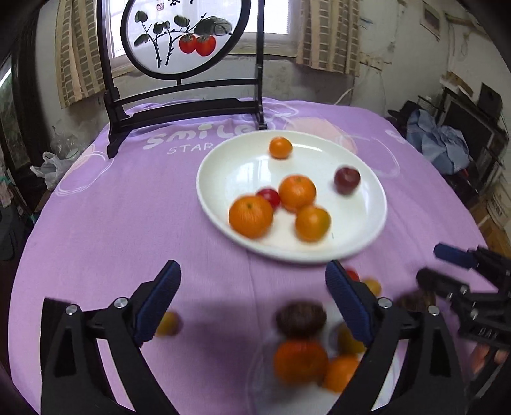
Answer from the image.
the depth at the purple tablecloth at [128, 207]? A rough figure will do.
24 centimetres
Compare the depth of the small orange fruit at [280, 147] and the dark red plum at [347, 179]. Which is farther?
the small orange fruit
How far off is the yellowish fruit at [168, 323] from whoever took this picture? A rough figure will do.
14 centimetres
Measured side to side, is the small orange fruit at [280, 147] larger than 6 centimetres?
no
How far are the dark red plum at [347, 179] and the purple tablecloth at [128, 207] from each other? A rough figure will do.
31 centimetres
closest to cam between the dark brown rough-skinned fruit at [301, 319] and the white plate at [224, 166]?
the dark brown rough-skinned fruit
